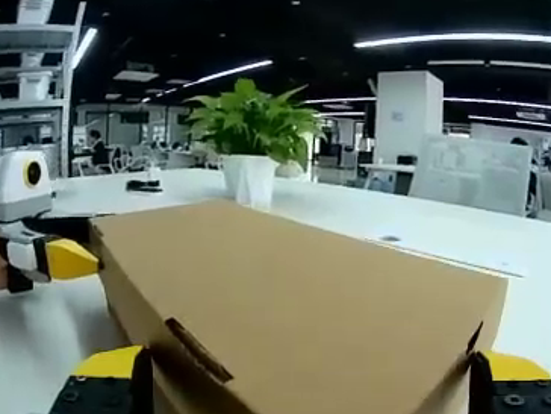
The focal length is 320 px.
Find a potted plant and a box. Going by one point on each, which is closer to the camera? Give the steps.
Potted plant: at (252, 128), depth ≈ 79.6 cm
Box: at (309, 348), depth ≈ 9.8 cm
Depths: 9.8 < 79.6
Closer: box
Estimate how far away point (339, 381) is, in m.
0.082
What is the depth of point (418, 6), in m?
2.806
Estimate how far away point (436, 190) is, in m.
1.109
